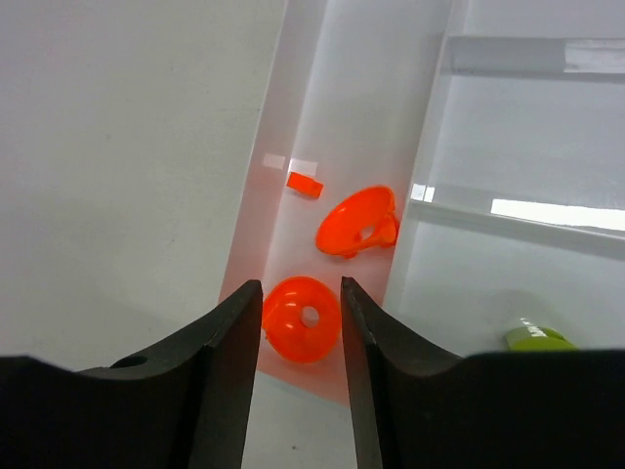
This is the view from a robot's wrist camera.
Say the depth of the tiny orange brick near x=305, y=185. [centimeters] The camera is 22.4 cm from the tiny orange brick near x=305, y=185.
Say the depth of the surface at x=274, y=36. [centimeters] The camera is 25.9 cm from the surface at x=274, y=36.
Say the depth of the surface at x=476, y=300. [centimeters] The camera is 19.4 cm from the surface at x=476, y=300.
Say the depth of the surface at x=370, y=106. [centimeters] The camera is 22.6 cm from the surface at x=370, y=106.
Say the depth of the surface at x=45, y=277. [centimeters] The camera is 33.8 cm from the surface at x=45, y=277.
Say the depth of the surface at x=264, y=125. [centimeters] The camera is 21.1 cm from the surface at x=264, y=125.
